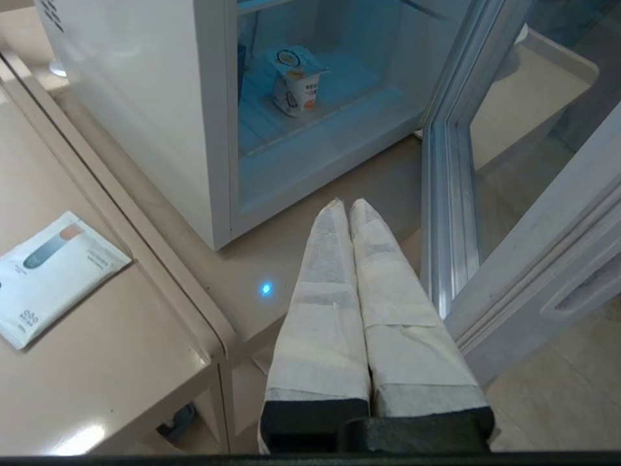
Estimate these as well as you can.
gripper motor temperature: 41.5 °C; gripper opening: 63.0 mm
- Please identify which of the surface at [599, 287] and the fridge at pixel [143, 97] is nearest the camera.
- the surface at [599, 287]
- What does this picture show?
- A gripper with two fingers wrapped in pale tape points towards a small white fridge holding a cup-like container, with a flat white packet on a table to the left.
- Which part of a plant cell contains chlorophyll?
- The chloroplast
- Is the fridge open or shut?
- The fridge is open.
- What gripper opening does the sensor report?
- The gripper opening is reported as 63.0 mm.
- From this vantage point, how far off is the surface at [102, 211]?
- 44.0 cm
- Which one is closer to the lens, the open door at pixel [576, 213] or the small carton at pixel [295, 80], in this image?
- the open door
- Give the depth of the surface at [30, 276] relative to the camera.
- 40.3 cm
